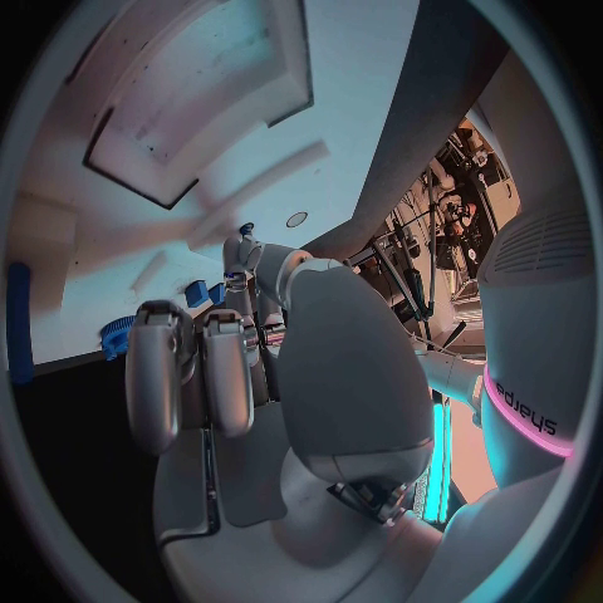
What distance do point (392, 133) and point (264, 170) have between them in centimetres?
11.4

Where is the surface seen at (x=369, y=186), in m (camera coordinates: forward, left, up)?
(0.179, -0.090, 0.113)

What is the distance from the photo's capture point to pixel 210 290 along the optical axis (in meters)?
0.189

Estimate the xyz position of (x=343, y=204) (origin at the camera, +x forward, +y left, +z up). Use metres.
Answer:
(0.186, -0.056, 0.093)

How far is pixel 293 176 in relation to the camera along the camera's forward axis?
101 millimetres

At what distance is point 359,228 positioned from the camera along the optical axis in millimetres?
331

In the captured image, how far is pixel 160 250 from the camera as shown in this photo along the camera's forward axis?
0.306 feet

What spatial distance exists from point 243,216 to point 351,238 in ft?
1.065

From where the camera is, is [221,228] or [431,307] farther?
[431,307]

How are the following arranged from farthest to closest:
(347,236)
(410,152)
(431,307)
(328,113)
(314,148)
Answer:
(431,307) > (347,236) > (410,152) > (314,148) > (328,113)

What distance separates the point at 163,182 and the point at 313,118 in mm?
76

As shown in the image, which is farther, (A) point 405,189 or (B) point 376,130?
(A) point 405,189

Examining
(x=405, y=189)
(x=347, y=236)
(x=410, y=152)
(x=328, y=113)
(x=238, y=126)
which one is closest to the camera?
(x=238, y=126)

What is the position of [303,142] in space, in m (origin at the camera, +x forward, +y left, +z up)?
(0.082, -0.004, 0.074)

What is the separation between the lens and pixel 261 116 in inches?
1.77

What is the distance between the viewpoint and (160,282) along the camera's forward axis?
0.391 feet

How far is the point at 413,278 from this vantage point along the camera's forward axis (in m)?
0.621

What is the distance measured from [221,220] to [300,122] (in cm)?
7.0

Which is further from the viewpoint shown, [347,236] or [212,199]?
[347,236]

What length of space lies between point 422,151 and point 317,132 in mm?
167

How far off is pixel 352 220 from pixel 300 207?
0.520 ft

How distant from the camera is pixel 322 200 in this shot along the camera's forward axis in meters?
0.154

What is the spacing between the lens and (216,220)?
101mm
